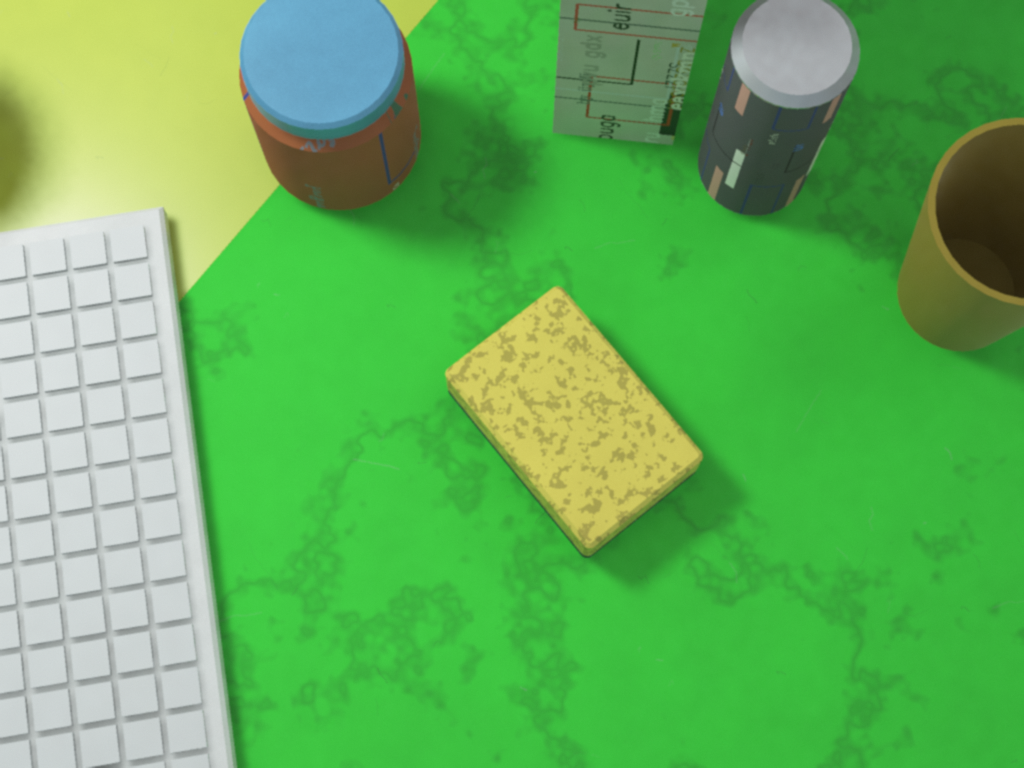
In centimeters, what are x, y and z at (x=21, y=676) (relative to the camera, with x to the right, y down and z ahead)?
(-21.5, 12.8, 73.1)

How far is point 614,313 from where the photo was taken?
0.792m

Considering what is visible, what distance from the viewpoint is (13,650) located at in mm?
737

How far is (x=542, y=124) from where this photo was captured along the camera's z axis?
2.677ft

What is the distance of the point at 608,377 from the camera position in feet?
2.462

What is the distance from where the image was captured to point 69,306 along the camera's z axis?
30.48 inches

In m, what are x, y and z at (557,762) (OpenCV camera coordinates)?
(0.020, 0.168, 0.739)

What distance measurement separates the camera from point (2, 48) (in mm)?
826

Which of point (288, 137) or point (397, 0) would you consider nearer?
point (288, 137)

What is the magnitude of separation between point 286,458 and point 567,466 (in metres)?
0.134

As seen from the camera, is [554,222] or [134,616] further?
[554,222]

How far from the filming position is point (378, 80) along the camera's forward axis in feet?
2.347

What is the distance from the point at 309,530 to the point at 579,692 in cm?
14.4

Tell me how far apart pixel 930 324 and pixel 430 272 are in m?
0.235

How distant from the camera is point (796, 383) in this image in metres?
0.783

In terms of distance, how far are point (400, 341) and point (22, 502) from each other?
0.614ft

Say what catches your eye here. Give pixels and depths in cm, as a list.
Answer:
- cup [975, 241]: 79.6 cm
- can [776, 102]: 67.8 cm
